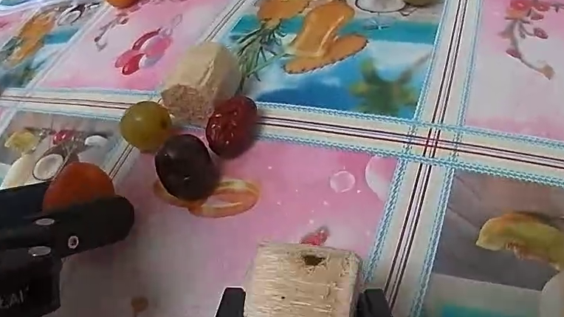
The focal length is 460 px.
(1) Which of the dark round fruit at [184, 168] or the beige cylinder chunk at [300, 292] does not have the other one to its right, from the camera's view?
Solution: The beige cylinder chunk
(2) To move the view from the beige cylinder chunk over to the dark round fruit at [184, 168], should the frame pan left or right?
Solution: Left
